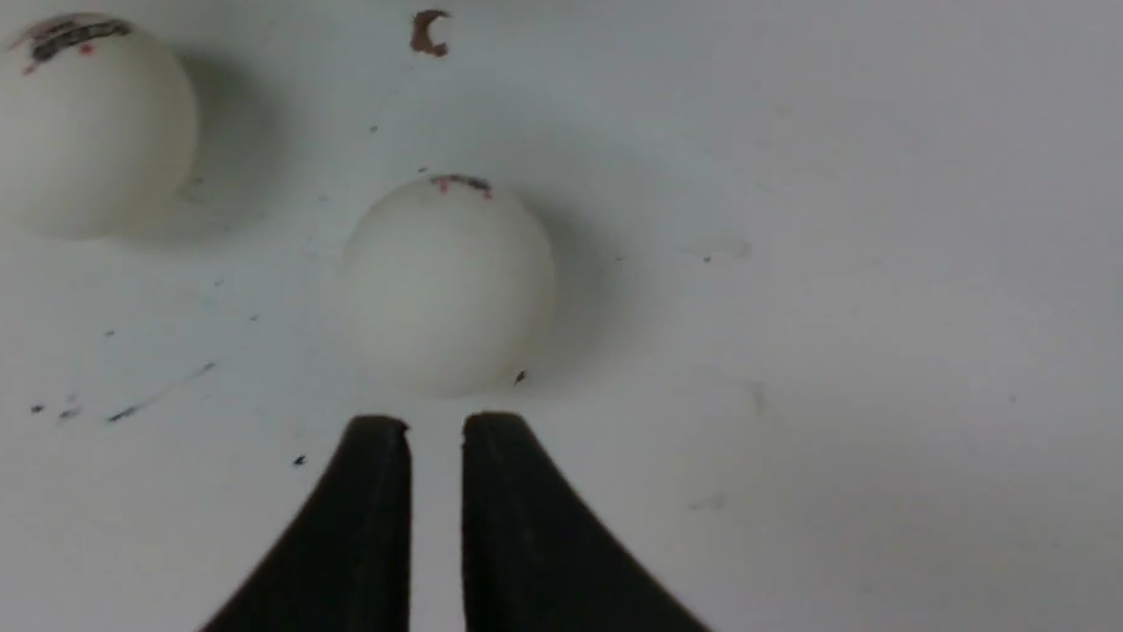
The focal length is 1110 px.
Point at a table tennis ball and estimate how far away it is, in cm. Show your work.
Location: (446, 266)
Edges: (423, 180), (475, 389)
Size in pixels = √((475 - 423)² + (389 - 180)²) = 215 px
Real size ≈ 3.9 cm
Distance from the camera = focal length · real size / size in pixels = 1110 · 3.9 / 215 = 20.1 cm
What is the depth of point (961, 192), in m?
0.241
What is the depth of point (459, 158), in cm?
22.9
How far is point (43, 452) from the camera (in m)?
0.214
